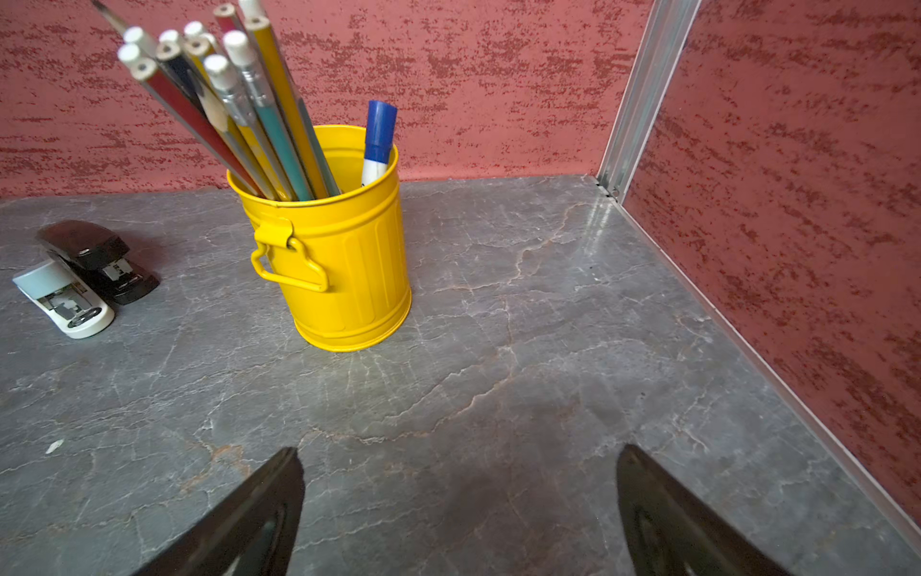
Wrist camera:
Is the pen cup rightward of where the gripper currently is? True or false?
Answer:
false
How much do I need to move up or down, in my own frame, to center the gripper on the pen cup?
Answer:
Roughly 2.9 centimetres up.
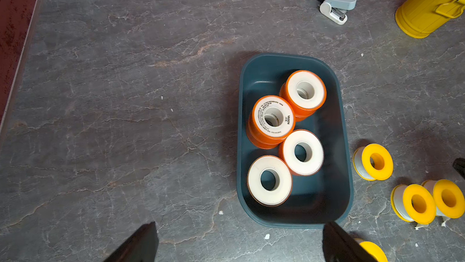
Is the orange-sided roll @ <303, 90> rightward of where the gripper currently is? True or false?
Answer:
true
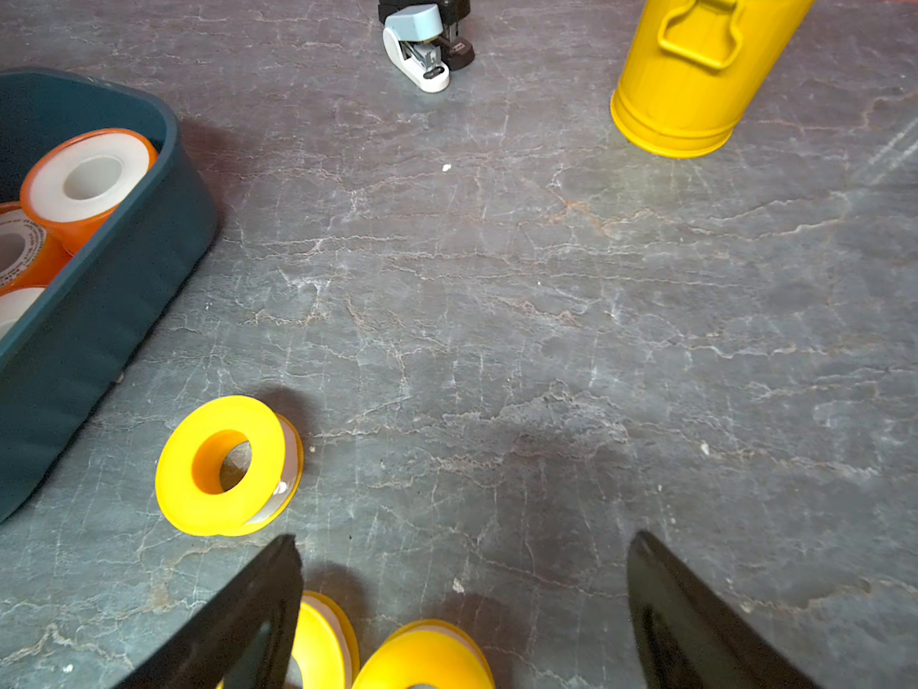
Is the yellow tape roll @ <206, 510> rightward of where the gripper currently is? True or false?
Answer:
false
